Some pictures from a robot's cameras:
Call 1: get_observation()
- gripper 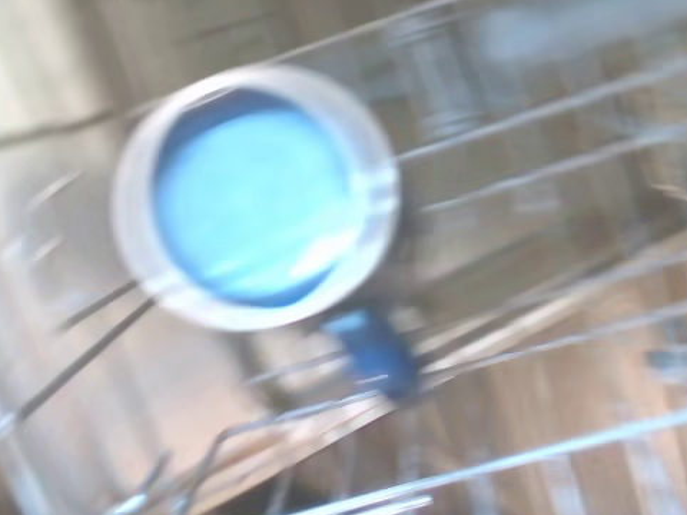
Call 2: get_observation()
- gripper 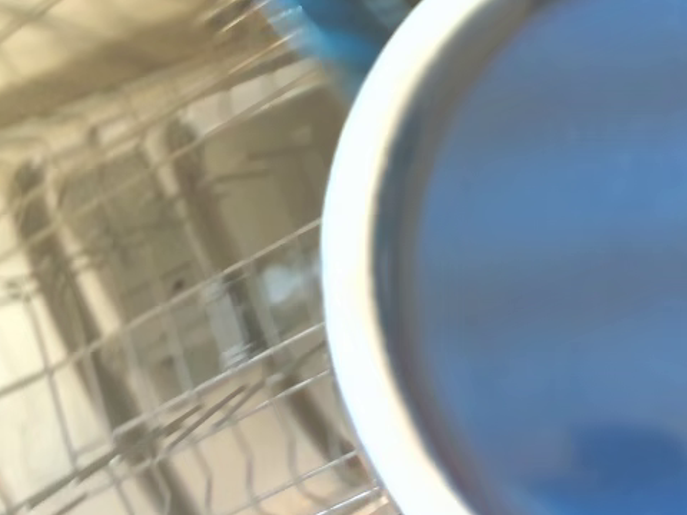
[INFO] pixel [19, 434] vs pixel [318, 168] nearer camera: pixel [318, 168]
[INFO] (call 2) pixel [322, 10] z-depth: 306 millimeters
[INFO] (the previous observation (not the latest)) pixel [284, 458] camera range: 511 millimeters
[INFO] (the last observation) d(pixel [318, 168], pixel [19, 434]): 313 millimeters
